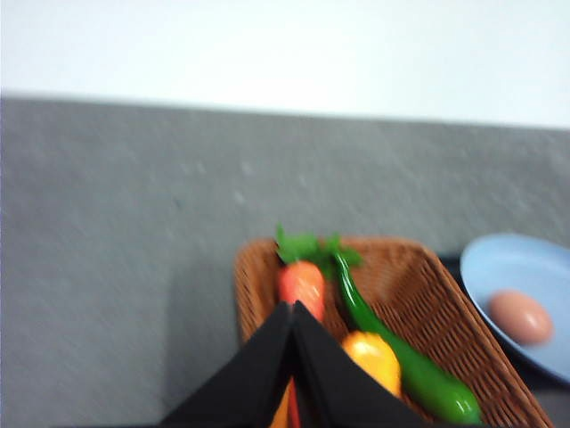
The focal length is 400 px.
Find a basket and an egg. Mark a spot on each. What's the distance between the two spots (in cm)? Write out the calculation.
Basket: at (403, 278), depth ~ 41.1 cm
Egg: at (519, 316), depth ~ 39.7 cm
Offset in the image plane ~ 11.5 cm
Depth offset = 41.1 - 39.7 = 1.4 cm
Straight-line distance = sqrt(offset in the image plane**2 + depth offset**2) = sqrt(11.5**2 + 1.4**2) = 11.6 cm
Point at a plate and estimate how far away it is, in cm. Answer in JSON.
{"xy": [527, 265], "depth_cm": 50.5}
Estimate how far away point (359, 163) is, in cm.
66.2
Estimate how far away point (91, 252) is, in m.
0.421
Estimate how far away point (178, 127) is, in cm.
67.0
